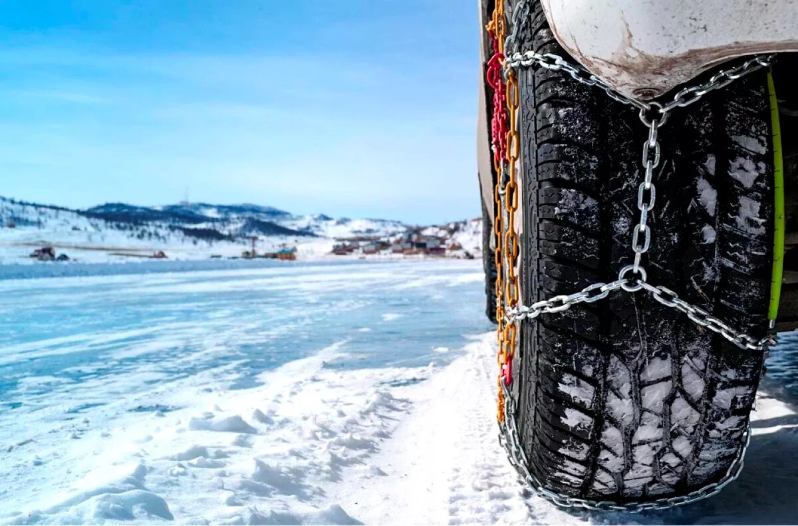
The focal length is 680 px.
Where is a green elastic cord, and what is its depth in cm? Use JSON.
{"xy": [777, 203], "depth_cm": 68.5}
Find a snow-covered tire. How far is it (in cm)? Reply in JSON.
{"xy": [626, 345], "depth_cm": 68.8}
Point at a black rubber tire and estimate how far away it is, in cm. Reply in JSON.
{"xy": [488, 265], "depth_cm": 184.2}
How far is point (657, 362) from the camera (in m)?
0.690
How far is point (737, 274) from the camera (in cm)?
68.1
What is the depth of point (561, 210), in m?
0.688
